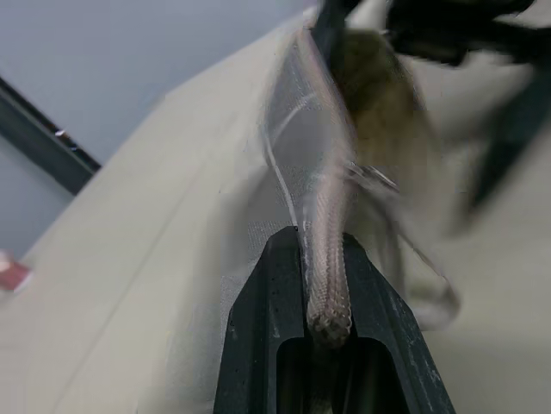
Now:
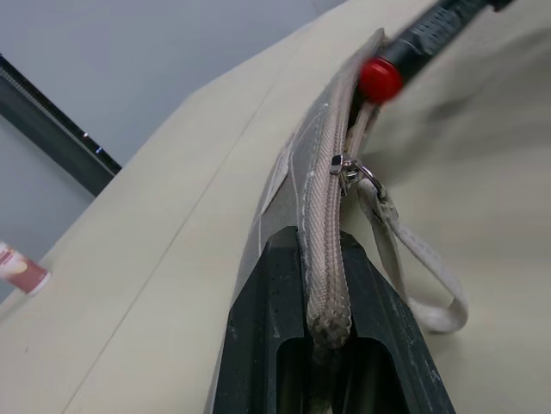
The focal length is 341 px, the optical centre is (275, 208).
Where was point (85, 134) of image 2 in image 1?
[61, 132]
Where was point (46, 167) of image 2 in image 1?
[22, 166]
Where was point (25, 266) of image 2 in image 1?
[8, 265]
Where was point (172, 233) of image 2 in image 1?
[157, 229]
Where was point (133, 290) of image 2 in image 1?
[121, 286]
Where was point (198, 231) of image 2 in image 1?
[183, 227]
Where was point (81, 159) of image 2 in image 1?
[58, 157]
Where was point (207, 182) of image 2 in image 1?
[191, 178]
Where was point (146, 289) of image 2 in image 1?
[134, 285]
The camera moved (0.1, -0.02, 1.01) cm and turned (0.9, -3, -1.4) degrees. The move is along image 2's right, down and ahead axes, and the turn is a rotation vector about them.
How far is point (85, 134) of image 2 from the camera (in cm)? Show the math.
Same point in image 1: (61, 132)
Lens distortion: small
With the camera's turn undone = (61, 132) rotated by (-0.9, 3, 1.4) degrees = (88, 135)
Disparity in x = 88 - 85 = 3 px, too small to triangulate
Depth ≈ 86.4 cm
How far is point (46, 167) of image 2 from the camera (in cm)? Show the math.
Same point in image 1: (22, 166)
Lens distortion: small
With the camera's turn undone = (22, 166) rotated by (-0.9, 3, 1.4) degrees = (50, 167)
Disparity in x = 50 - 46 = 4 px, too small to triangulate
Depth ≈ 86.2 cm
